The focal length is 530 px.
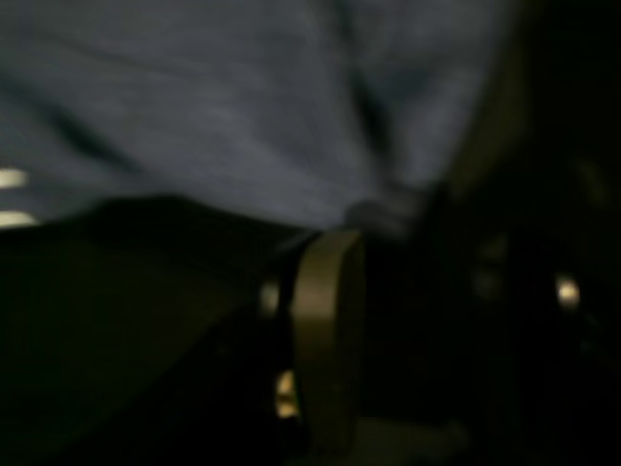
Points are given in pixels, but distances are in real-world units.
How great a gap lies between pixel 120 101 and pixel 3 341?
9.4 cm

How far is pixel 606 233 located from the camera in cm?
13.2

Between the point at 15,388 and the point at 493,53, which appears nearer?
the point at 493,53

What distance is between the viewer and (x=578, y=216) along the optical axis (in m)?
0.134

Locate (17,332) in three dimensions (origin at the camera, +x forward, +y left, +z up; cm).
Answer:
(19.5, 9.3, -3.4)

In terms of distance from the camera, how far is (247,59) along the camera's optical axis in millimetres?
149

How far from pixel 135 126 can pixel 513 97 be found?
104 millimetres

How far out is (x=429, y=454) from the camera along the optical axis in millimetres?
151

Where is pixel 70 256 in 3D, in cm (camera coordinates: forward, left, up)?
(18.7, 7.4, -0.8)

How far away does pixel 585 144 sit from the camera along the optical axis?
13.3 centimetres

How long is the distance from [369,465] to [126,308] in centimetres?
9.1

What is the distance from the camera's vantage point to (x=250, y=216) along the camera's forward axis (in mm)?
152

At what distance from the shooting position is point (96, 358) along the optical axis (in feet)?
0.611

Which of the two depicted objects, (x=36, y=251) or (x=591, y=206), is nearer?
(x=591, y=206)

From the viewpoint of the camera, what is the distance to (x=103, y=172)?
0.163m

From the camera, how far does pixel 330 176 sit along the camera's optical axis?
141 mm

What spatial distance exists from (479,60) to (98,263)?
132 mm

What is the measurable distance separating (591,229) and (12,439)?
0.199 metres

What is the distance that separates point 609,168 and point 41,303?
181 millimetres

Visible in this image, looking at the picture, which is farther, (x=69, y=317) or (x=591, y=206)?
(x=69, y=317)

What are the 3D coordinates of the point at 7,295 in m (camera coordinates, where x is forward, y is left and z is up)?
(0.196, 0.096, -0.021)
